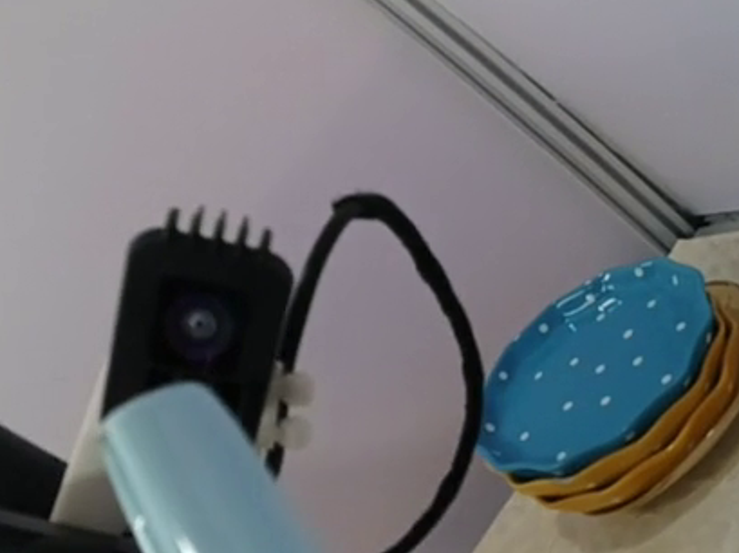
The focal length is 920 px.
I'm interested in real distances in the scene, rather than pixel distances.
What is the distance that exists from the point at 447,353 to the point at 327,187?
18.0cm

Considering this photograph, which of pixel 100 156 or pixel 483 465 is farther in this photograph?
pixel 483 465

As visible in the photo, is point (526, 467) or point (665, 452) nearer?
point (665, 452)

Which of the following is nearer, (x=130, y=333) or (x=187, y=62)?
(x=130, y=333)

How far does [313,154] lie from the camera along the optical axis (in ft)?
2.597

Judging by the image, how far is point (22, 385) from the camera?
0.716 meters

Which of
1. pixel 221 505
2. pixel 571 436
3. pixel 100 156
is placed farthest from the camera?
pixel 100 156

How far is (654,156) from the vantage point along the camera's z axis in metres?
0.804

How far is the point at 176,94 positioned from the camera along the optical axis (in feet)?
2.509

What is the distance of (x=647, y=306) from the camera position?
0.647 meters

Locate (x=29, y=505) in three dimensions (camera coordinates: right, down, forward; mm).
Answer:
(-103, 69, 263)

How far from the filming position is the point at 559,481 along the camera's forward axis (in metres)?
0.570

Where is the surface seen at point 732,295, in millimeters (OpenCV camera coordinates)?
(254, 12, 621)

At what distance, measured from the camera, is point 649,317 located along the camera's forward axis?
637 millimetres

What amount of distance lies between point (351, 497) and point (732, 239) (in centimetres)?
39.0

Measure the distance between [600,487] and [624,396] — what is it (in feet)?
0.209

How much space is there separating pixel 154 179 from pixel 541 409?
0.365 m

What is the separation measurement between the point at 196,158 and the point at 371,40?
19.0cm

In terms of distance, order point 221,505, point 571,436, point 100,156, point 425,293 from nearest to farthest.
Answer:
point 221,505, point 571,436, point 100,156, point 425,293

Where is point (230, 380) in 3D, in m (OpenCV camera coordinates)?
(-0.030, 0.022, 0.196)

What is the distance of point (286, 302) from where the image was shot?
0.195m

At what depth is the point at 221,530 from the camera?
0.305 feet

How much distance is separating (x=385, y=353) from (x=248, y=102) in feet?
0.809
